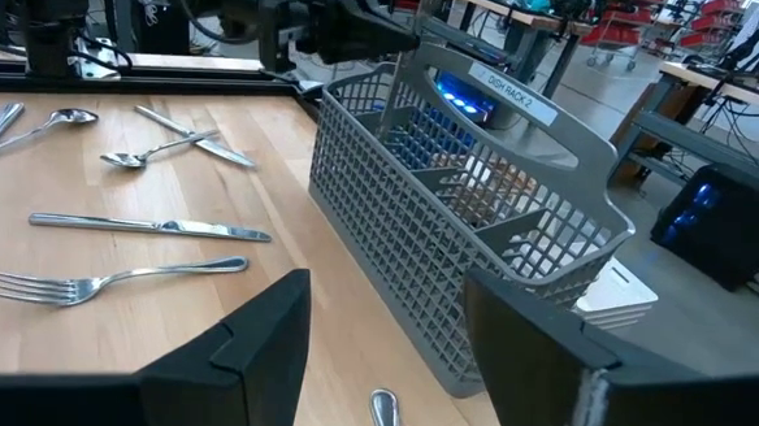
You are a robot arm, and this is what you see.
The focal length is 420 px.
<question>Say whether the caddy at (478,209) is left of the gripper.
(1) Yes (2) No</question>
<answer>2</answer>
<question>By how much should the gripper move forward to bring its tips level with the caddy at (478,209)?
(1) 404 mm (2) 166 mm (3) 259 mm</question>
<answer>3</answer>
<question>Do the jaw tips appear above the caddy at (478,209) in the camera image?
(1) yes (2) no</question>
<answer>2</answer>
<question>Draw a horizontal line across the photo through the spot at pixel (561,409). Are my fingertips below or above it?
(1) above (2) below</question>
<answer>1</answer>
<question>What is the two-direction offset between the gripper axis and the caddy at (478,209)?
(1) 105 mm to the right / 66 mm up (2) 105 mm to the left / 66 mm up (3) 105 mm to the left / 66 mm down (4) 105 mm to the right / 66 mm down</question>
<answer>4</answer>
